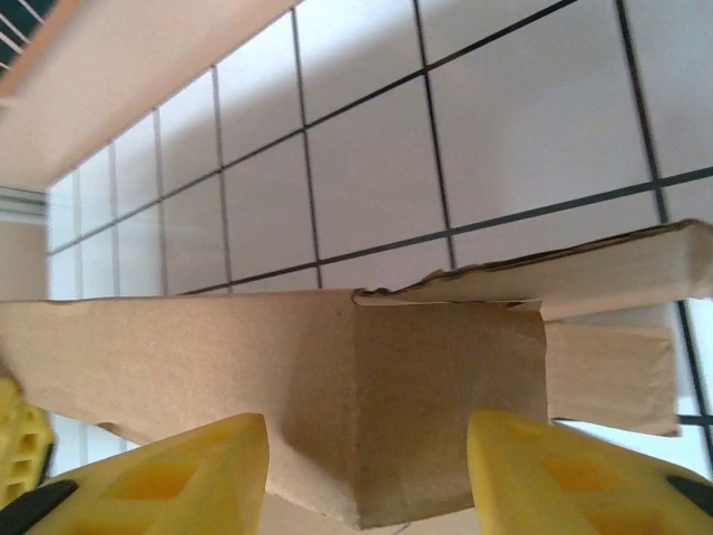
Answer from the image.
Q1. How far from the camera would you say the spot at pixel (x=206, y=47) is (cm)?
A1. 38.0cm, roughly.

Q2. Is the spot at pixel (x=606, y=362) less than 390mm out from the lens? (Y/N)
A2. Y

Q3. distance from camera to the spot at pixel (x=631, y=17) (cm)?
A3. 19.8cm, roughly.

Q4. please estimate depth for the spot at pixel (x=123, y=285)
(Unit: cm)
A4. 47.8cm or so.

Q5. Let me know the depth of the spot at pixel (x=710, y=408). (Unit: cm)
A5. Close to 17.6cm.

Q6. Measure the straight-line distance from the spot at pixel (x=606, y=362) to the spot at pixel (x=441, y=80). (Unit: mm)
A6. Best guess: 174mm.

